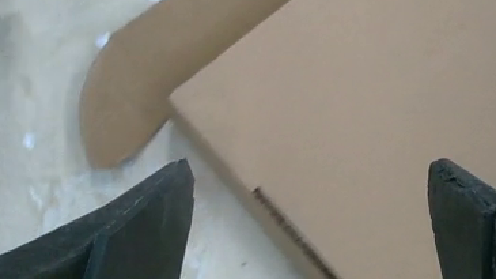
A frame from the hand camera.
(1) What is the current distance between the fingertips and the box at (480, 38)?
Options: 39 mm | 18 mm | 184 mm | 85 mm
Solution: 184 mm
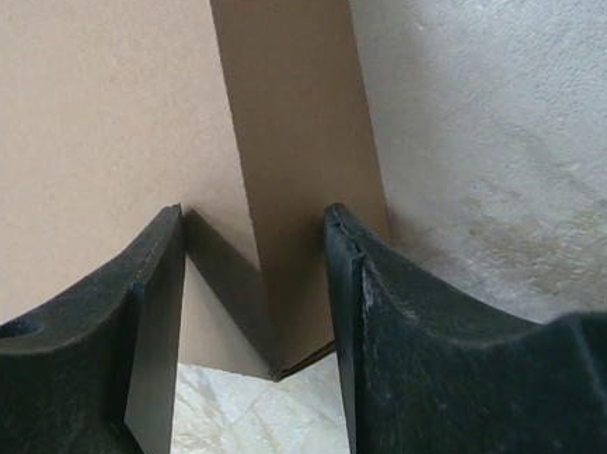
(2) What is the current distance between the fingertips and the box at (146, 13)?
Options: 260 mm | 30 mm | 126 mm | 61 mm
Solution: 61 mm
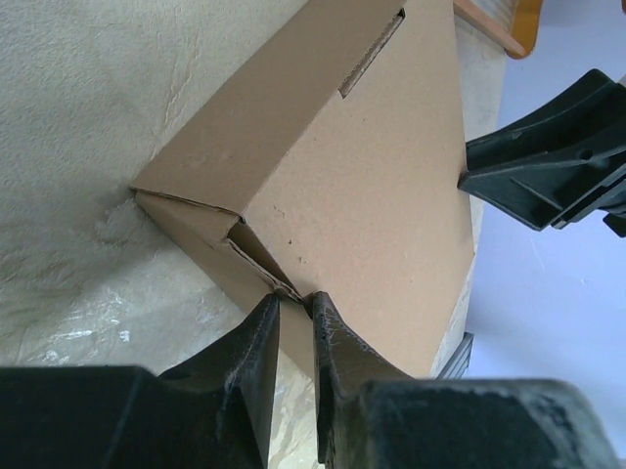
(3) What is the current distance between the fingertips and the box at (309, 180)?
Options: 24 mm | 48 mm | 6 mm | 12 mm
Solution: 48 mm
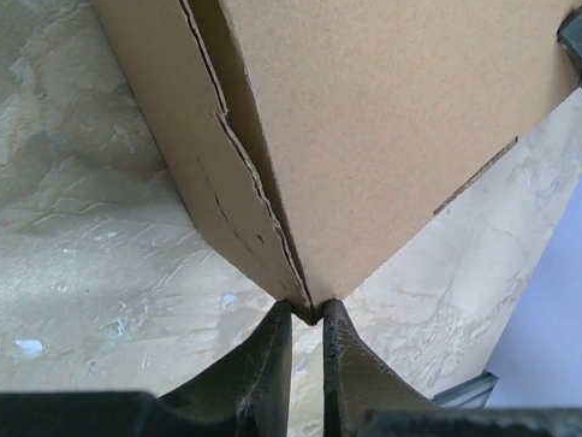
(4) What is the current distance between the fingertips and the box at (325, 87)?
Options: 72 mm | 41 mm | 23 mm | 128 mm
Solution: 72 mm
